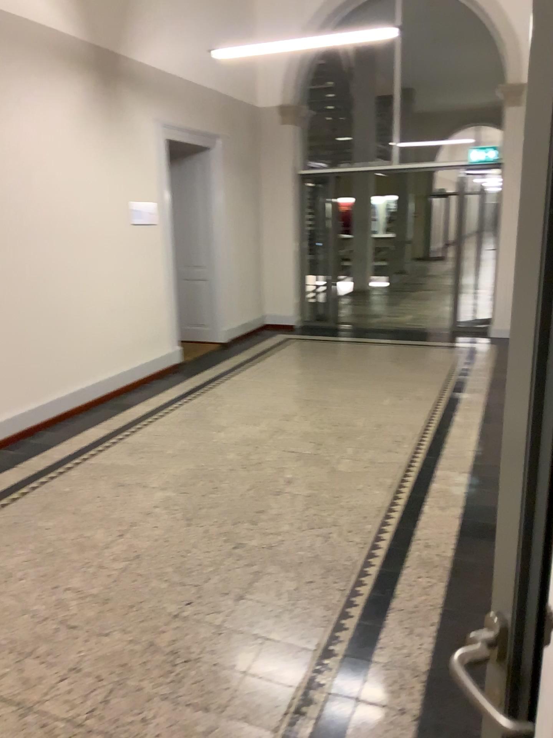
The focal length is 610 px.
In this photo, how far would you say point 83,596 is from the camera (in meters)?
2.62

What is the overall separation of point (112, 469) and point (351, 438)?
167cm

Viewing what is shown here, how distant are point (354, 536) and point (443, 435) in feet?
5.20

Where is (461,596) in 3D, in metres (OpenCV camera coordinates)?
(0.77, 0.98, 2.54)

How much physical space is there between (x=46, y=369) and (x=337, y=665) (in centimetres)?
353

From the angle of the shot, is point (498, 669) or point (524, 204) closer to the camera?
point (524, 204)

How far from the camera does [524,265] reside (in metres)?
0.67

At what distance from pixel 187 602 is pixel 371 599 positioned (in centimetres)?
78

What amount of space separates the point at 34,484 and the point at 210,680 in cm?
205

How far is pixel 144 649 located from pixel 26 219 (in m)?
3.40

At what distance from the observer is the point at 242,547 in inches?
117

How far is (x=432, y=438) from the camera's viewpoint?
4340mm

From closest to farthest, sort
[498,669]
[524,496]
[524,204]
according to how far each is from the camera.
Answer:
[524,204] < [524,496] < [498,669]

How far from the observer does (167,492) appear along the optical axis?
11.7ft

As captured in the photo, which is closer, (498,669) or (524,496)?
(524,496)

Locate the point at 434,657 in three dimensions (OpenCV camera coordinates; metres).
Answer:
(0.58, 1.07, 2.20)

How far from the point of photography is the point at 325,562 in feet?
9.36

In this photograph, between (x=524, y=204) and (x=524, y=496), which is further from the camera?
(x=524, y=496)

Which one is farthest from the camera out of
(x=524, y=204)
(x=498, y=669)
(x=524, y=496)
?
(x=498, y=669)

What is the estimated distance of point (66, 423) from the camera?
4770 mm

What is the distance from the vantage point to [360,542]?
303 cm

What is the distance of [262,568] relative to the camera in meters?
2.81

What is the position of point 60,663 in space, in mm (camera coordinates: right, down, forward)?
(-785, 1104, 2227)
